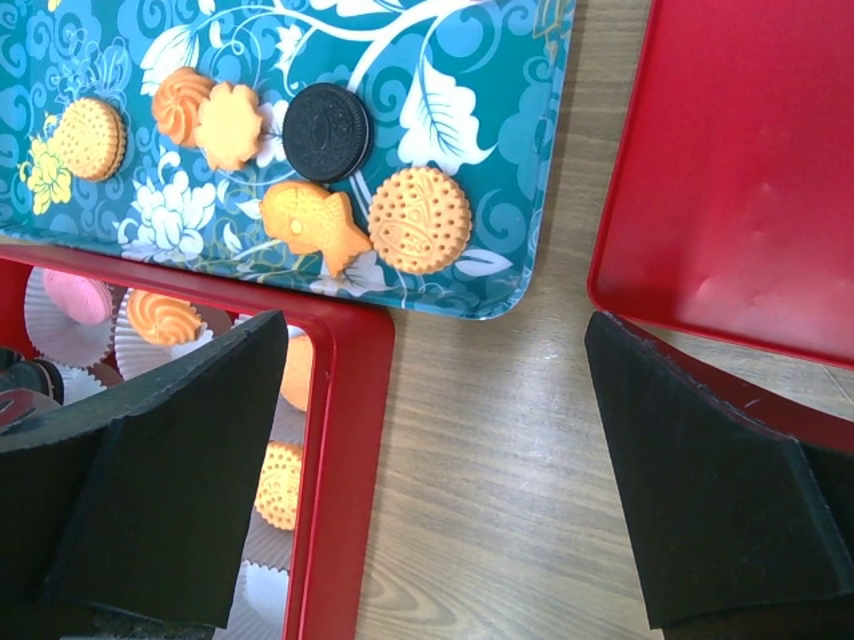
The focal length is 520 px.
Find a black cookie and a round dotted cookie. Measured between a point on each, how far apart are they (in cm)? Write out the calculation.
Black cookie: at (327, 123), depth ≈ 24.2 cm
Round dotted cookie: at (419, 223), depth ≈ 23.1 cm
Gap in the image plane ≈ 6.5 cm
Depth gap = 24.2 − 23.1 = 1.1 cm
Distance = √(gap in the image plane² + depth gap²) = √(6.5² + 1.1²) = 6.6 cm
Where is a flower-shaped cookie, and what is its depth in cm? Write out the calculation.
Position in the image: (230, 119)
Edge pixels: (224, 168), (232, 86)
Apparent size = √((232 − 224)² + (168 − 86)²) = 82 px
True size ≈ 4.1 cm
Depth = focal length × true size ÷ apparent size = 520 × 4.1 ÷ 82 = 26.0 cm
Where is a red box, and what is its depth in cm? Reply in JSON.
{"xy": [351, 336], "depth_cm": 22.1}
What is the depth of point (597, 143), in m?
0.22
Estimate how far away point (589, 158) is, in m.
0.22
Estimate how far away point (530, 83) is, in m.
0.22
